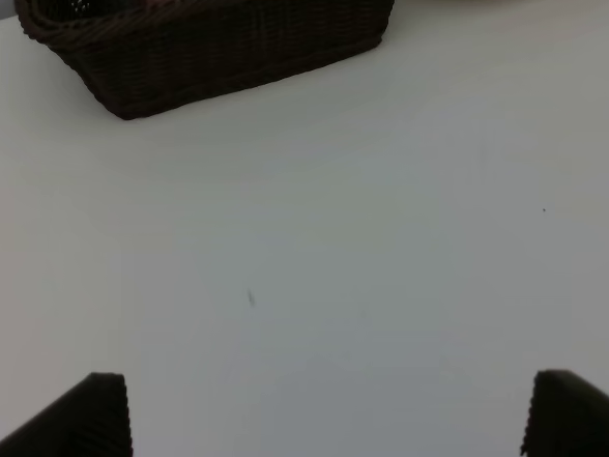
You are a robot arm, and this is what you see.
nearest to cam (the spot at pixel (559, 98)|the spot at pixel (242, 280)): The spot at pixel (242, 280).
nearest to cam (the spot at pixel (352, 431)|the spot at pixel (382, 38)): The spot at pixel (352, 431).
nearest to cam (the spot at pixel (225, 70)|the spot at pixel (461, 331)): The spot at pixel (461, 331).
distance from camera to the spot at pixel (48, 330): 392 millimeters.
